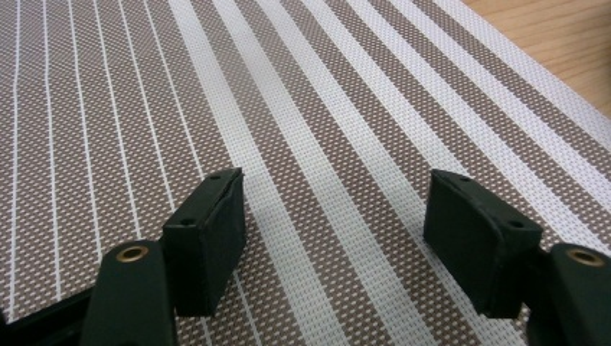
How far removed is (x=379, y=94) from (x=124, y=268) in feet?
0.381

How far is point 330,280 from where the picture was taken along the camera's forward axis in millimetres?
97

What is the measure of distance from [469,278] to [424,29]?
13.5 centimetres

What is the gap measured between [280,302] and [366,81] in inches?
3.95

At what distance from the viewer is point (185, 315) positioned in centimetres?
6.9

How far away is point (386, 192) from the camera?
11.2cm

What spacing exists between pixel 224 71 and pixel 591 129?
0.522 feet

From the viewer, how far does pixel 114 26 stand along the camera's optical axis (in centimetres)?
16.2

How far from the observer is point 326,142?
12.4 cm

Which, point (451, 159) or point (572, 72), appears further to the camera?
point (572, 72)

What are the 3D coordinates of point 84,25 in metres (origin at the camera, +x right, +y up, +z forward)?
(-0.116, 0.078, 0.163)

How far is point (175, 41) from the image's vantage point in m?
0.155

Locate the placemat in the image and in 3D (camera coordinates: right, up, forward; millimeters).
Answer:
[303, 108], at (-1, 28, 133)

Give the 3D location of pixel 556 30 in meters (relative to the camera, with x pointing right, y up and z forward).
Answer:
(0.131, 0.075, 0.162)

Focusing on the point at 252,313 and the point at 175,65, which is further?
the point at 175,65

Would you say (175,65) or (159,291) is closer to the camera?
(159,291)

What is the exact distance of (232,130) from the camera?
0.126 meters

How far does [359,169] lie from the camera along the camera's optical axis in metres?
0.118
